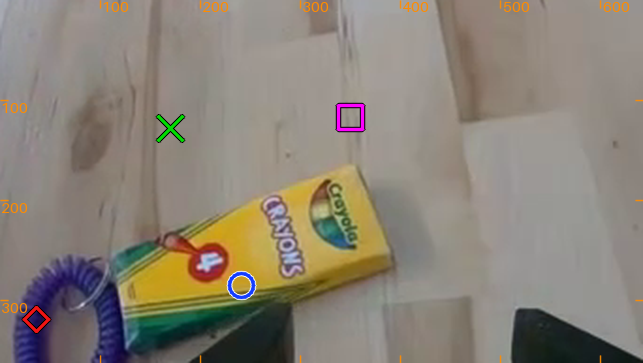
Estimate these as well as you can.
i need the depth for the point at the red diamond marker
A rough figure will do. Measured from the camera, the point at the red diamond marker is 0.22 m away.
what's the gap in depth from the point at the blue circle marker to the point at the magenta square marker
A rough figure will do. The distance from the camera to the point at the magenta square marker minus the distance to the point at the blue circle marker comes out to 0.04 m.
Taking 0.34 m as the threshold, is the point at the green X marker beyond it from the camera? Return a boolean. False
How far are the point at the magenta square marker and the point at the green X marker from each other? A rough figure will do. The point at the magenta square marker and the point at the green X marker are 0.08 m apart.
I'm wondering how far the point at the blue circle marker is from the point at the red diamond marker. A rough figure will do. Straight-line distance, the point at the red diamond marker to the point at the blue circle marker: 0.08 m.
